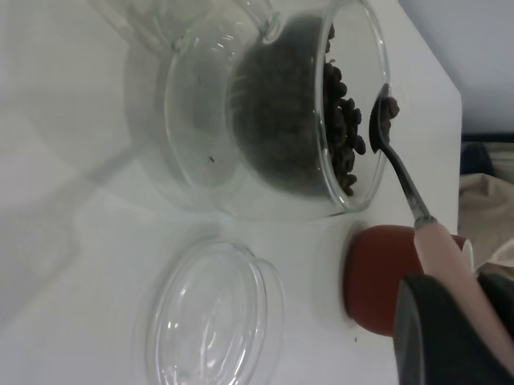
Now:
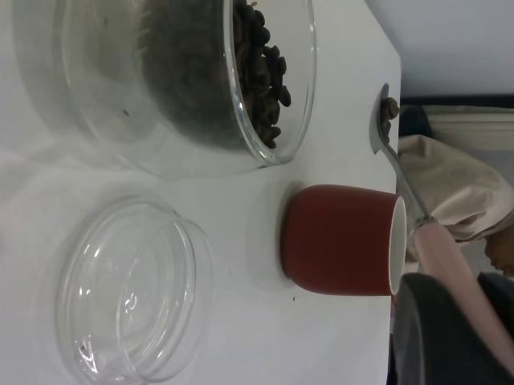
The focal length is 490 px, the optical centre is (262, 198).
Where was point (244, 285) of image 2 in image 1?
[310, 323]
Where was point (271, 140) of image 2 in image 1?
[348, 187]
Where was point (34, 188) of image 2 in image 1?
[136, 229]
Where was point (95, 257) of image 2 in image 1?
[182, 292]
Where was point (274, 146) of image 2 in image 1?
[351, 193]
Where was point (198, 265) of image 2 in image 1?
[269, 303]
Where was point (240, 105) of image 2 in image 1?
[325, 157]
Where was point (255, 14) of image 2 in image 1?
[334, 71]
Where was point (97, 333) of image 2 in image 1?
[181, 364]
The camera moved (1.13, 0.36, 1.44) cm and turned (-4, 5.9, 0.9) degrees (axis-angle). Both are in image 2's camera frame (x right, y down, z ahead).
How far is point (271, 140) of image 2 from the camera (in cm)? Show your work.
Same point in image 1: (348, 187)
Lens distortion: small
With the camera's turn undone = (348, 187) rotated by (4, -5.9, -0.9) degrees = (297, 152)
Disparity in x = 297 - 271 = 26 px
Pixels from centre = 297 - 262 = 35 px
Depth = (focal length * move right - pixels from centre * move ahead) / disparity = (490 * 1.13 - 35 * 1.44) / 26 = (553.7 - 50.4) / 26 = 503.3 / 26 = 19.4 cm
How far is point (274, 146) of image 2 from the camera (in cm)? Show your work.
Same point in image 1: (351, 193)
Lens distortion: small
With the camera's turn undone = (351, 193) rotated by (4, -5.9, -0.9) degrees = (299, 158)
Disparity in x = 299 - 274 = 25 px
Pixels from centre = 299 - 262 = 37 px
Depth = (focal length * move right - pixels from centre * move ahead) / disparity = (490 * 1.13 - 37 * 1.44) / 25 = (553.7 - 53.28) / 25 = 500.42 / 25 = 20.0 cm
